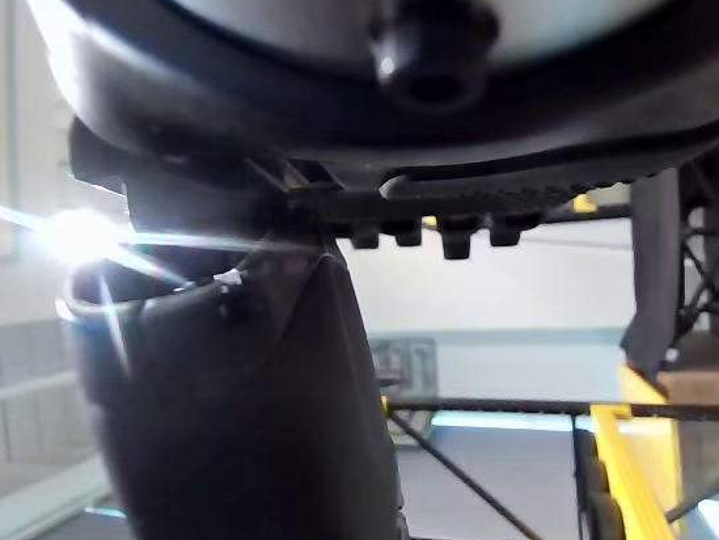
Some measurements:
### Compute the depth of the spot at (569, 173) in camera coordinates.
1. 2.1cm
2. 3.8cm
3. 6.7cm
3. 6.7cm

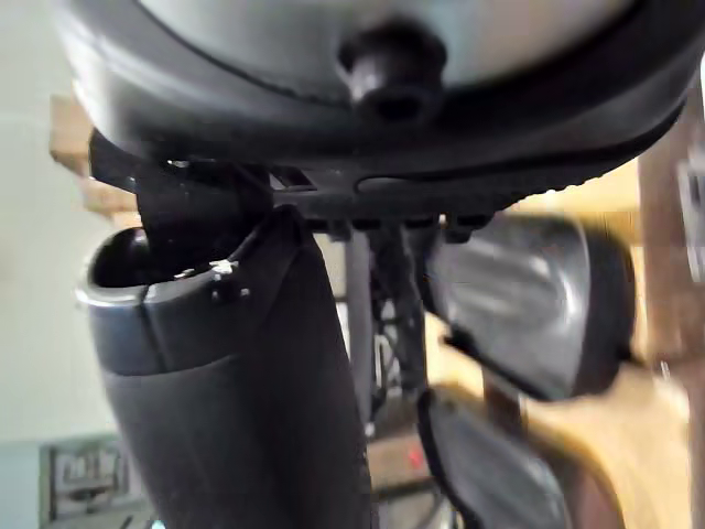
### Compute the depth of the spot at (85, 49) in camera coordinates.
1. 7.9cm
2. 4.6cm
2. 4.6cm

